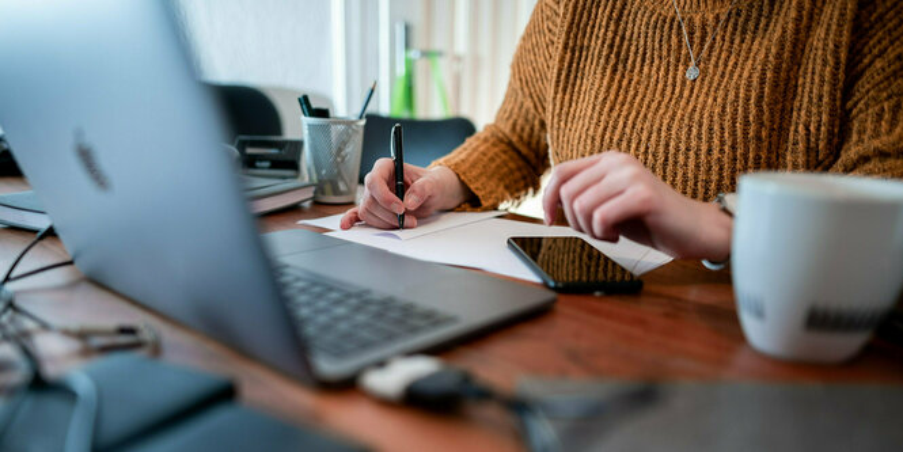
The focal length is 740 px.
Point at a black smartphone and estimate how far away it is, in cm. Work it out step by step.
Pixel: (573, 265)
Edges: (508, 245), (641, 288)
Apparent span = √((641 - 508)² + (288 - 245)²) = 140 px
True span ≈ 10.7 cm
Distance = focal length · true span / apparent span = 740 · 10.7 / 140 = 56.6 cm
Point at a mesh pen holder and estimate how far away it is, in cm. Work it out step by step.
Pixel: (333, 156)
Edges: (332, 118), (336, 202)
Apparent span = √((336 - 332)² + (202 - 118)²) = 84 px
True span ≈ 10.2 cm
Distance = focal length · true span / apparent span = 740 · 10.2 / 84 = 89.9 cm
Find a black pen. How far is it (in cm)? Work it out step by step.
Pixel: (398, 168)
Edges: (397, 124), (402, 228)
Apparent span = √((402 - 397)² + (228 - 124)²) = 104 px
True span ≈ 10.8 cm
Distance = focal length · true span / apparent span = 740 · 10.8 / 104 = 76.8 cm
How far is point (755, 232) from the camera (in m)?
0.41
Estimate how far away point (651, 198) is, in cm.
52.6
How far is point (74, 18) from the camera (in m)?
0.41
